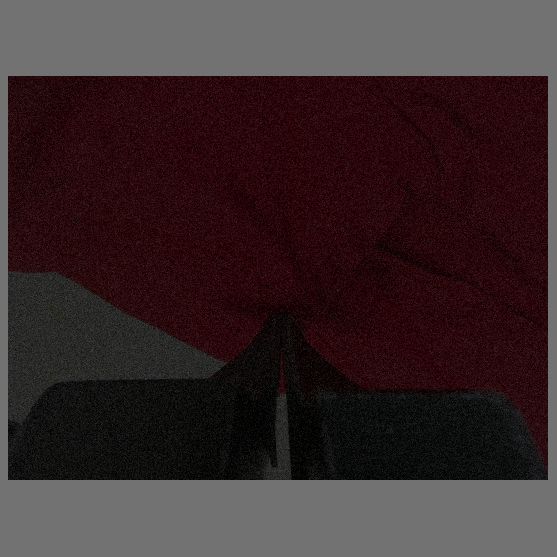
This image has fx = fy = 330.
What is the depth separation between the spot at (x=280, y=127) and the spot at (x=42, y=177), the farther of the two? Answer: 2.6 cm.
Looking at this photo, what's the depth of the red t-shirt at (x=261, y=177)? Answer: 13.5 cm.
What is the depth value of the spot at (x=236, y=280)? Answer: 14.9 cm.
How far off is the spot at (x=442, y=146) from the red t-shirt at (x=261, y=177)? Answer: 6.7 cm.
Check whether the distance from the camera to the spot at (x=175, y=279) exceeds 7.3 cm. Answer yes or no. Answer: Yes.
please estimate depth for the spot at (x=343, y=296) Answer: 15.6 cm.
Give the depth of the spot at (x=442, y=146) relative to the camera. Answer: 11.4 cm.
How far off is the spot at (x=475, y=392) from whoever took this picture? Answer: 3.3 cm.
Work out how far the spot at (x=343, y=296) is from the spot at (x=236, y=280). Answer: 5.1 cm.
